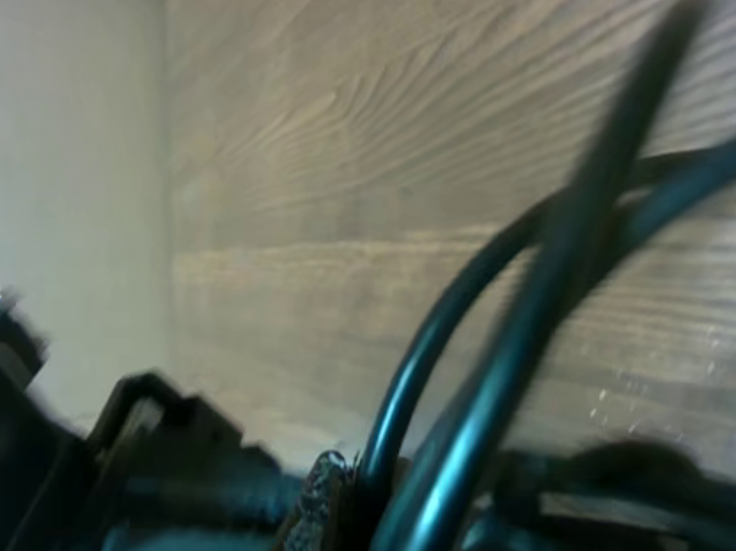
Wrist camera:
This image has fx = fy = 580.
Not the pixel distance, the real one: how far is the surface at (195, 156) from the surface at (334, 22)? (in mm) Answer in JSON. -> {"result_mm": 359}
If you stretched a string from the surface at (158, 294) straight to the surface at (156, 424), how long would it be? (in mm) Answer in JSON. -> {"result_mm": 718}
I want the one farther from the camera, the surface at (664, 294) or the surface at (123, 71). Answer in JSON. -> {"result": "surface at (123, 71)"}
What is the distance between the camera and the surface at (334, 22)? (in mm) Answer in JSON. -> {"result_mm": 458}
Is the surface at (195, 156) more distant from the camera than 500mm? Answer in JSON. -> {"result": true}
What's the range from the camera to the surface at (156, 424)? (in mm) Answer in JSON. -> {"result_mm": 188}
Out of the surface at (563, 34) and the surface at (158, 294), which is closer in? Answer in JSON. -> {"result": "surface at (563, 34)"}
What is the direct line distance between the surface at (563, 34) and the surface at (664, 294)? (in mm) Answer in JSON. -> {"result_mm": 136}
